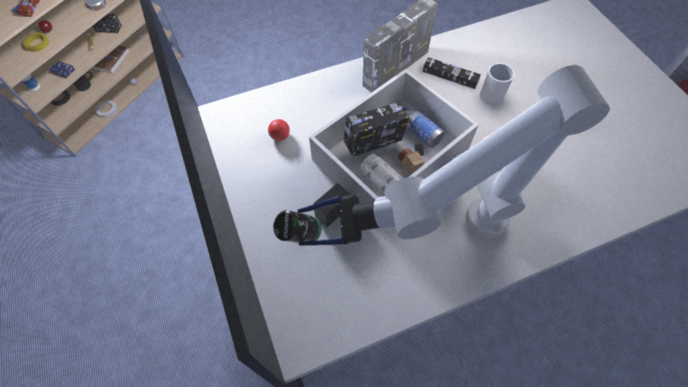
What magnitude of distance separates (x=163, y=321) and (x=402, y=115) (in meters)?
1.450

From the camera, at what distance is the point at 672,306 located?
199.1cm

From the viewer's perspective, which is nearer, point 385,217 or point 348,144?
point 385,217

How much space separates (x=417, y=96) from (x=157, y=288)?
1484 mm

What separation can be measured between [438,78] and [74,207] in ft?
6.333

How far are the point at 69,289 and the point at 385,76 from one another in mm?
1750

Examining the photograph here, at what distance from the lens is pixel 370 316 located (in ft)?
3.716

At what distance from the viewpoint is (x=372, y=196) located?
1.170 metres

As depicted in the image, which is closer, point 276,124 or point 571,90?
point 571,90

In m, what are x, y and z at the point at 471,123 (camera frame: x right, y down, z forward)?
(0.377, -0.207, 1.291)

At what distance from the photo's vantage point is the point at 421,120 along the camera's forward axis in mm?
1361

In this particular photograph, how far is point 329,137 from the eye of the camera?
133.6cm

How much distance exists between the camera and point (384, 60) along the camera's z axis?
140.8 centimetres

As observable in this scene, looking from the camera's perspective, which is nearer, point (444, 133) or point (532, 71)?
point (444, 133)

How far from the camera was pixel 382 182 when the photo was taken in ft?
4.134

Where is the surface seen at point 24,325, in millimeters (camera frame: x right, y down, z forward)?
(-1439, 592, 1972)

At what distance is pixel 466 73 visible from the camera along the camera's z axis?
1.501 metres
